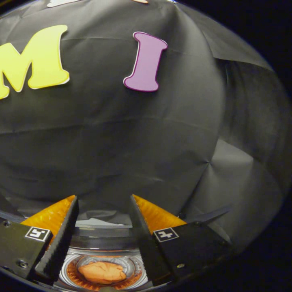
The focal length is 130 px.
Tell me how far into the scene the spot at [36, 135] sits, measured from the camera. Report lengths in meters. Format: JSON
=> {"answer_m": 0.360}
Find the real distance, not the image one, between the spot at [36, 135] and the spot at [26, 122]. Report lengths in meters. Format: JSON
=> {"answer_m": 0.072}
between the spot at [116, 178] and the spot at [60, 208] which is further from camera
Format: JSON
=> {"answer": "spot at [116, 178]"}
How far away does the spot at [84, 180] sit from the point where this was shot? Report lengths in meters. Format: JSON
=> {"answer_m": 0.553}
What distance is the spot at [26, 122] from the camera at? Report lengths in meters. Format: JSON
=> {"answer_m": 0.319}
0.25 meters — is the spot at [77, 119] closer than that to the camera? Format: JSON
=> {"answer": false}
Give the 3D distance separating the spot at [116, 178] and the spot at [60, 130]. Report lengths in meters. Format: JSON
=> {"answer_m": 0.367}
